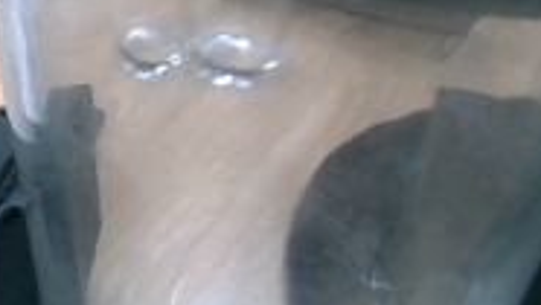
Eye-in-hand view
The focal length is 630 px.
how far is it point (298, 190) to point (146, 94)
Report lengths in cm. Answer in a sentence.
distance from point (298, 190) to point (146, 94) is roughly 1.6 centimeters
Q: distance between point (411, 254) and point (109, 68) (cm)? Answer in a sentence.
Going straight from point (411, 254) to point (109, 68) covers 3.4 centimeters.
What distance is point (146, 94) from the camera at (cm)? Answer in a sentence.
From the lens, point (146, 94) is about 5.4 centimeters away.
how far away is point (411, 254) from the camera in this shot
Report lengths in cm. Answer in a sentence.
The depth of point (411, 254) is 6.3 centimeters.
